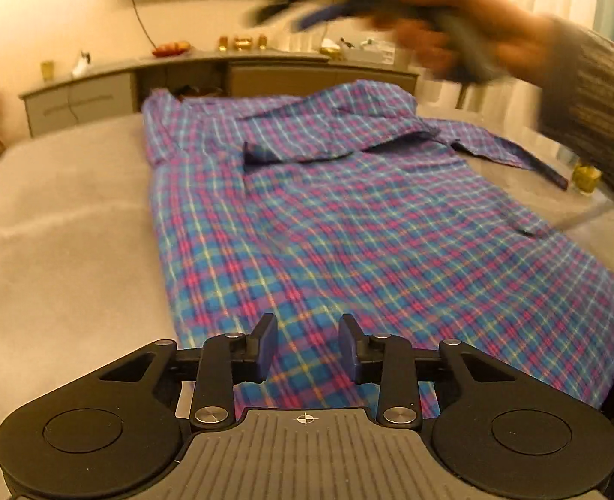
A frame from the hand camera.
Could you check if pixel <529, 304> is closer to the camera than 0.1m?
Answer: no
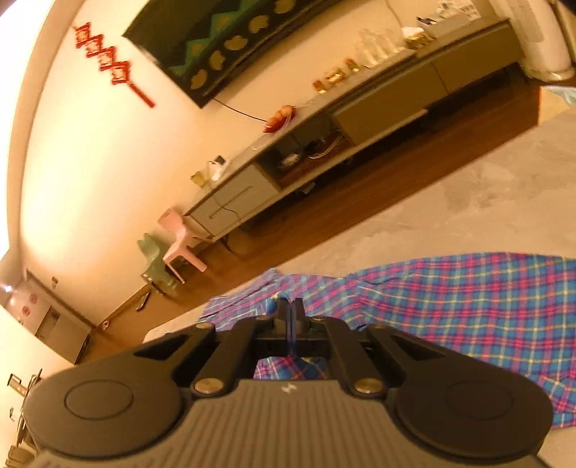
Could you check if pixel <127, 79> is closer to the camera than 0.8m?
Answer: no
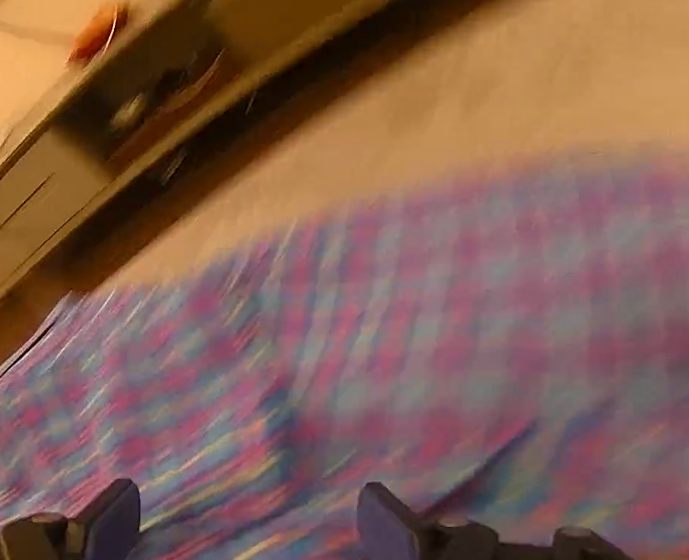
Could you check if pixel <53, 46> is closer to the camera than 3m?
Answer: yes
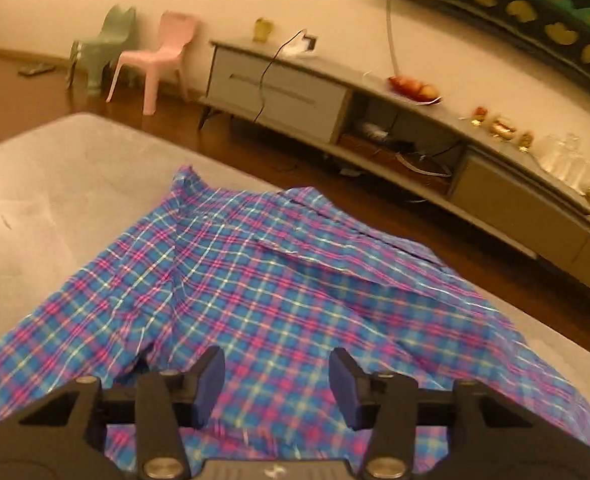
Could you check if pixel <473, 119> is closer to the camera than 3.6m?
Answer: yes
